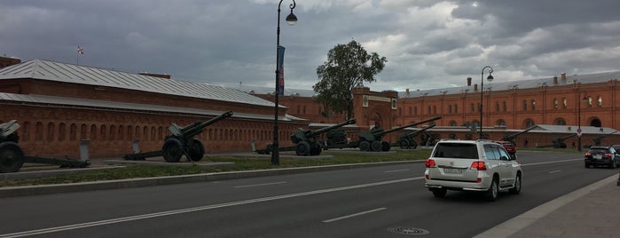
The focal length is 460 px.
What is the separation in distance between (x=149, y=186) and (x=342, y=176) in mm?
7900

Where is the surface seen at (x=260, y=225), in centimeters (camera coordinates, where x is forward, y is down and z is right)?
(836, 191, -90)

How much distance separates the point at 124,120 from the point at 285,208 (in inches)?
855

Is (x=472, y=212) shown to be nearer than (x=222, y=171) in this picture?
Yes

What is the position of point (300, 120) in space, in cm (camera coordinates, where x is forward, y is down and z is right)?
(4728, 14, -99)

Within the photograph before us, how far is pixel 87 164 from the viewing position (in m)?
18.6

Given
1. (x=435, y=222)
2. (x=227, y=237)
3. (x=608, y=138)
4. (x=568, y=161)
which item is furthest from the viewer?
(x=608, y=138)

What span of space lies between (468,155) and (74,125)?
2234cm

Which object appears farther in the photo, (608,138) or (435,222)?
(608,138)

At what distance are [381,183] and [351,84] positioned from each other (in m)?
54.7

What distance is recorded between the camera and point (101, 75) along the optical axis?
33.2 metres

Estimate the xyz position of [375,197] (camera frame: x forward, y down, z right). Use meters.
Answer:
(12.59, 2.13, 1.78)

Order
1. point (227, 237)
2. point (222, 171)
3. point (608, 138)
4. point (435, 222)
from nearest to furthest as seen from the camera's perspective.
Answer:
point (227, 237), point (435, 222), point (222, 171), point (608, 138)

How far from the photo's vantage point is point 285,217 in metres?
9.28

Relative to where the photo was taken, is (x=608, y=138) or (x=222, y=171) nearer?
(x=222, y=171)

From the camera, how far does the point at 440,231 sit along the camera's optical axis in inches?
321

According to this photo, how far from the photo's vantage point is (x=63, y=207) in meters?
10.4

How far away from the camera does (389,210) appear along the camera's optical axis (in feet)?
33.9

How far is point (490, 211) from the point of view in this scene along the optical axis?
10469 millimetres

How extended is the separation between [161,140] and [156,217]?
77.9ft

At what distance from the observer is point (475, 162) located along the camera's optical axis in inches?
459

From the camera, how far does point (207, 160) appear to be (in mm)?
25500

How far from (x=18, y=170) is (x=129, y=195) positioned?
6.06 m
